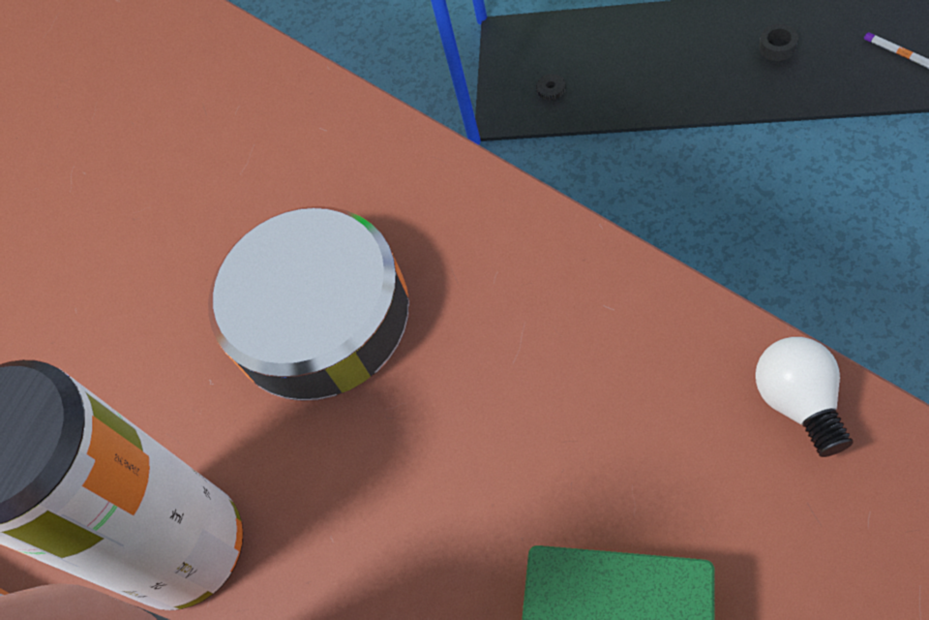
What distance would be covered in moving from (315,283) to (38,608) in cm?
20.3

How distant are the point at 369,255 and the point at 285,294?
0.040 metres

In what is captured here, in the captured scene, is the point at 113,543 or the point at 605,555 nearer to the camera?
the point at 113,543

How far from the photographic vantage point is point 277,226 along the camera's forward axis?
41.8 centimetres

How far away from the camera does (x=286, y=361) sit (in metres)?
0.384

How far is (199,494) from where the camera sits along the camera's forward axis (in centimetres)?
35.0

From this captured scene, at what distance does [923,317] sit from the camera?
1.064 m

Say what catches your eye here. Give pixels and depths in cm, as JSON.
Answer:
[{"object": "bulb", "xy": [804, 389], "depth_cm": 34.9}]

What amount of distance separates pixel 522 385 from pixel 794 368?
0.112 meters

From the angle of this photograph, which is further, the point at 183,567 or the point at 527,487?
the point at 527,487

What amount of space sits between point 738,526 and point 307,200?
256 mm

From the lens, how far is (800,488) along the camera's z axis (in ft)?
1.176

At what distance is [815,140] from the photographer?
1.201m

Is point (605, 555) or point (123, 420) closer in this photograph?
point (123, 420)

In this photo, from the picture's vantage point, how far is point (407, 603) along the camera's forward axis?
364 millimetres

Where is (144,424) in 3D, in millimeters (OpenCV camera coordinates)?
(-146, 52, 422)

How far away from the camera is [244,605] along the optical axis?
37.5 cm

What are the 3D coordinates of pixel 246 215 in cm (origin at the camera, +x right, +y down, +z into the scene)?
(-11.0, -4.8, 46.9)
